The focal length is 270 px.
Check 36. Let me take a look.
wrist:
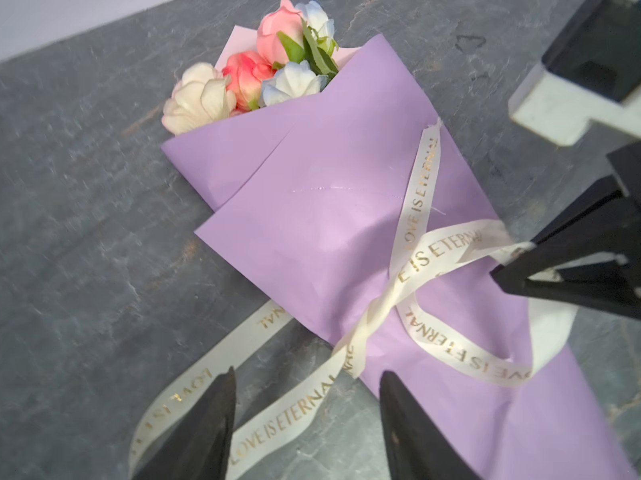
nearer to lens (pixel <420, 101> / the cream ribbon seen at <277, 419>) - The cream ribbon seen at <277, 419>.
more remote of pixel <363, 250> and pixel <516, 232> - Pixel <516, 232>.
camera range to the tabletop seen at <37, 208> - 26.4 centimeters.
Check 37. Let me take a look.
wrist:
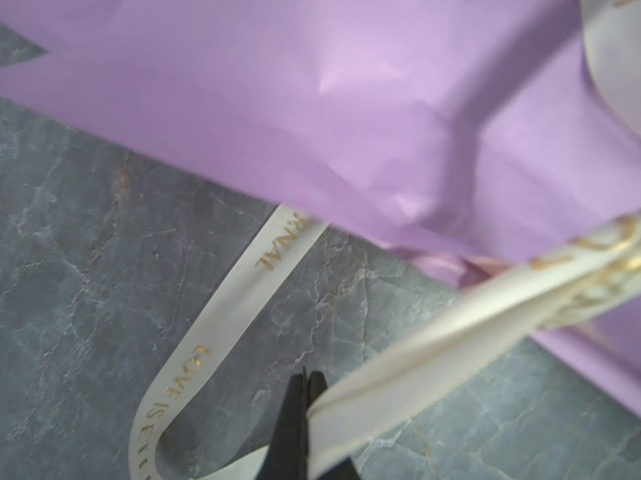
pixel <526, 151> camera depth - 9.3 centimeters.
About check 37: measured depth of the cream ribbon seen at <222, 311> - 14.8 centimeters.
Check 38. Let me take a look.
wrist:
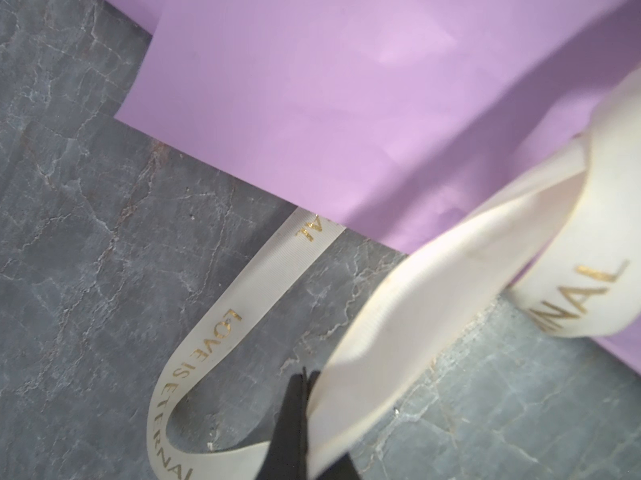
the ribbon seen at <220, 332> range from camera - 15.0 centimeters.
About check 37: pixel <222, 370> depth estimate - 15.1 centimeters.
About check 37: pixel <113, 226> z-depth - 15.5 centimeters.
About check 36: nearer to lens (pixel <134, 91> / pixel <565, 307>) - Pixel <565, 307>.
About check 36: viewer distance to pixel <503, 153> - 33.1 centimeters.
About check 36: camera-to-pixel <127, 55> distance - 34.5 centimeters.
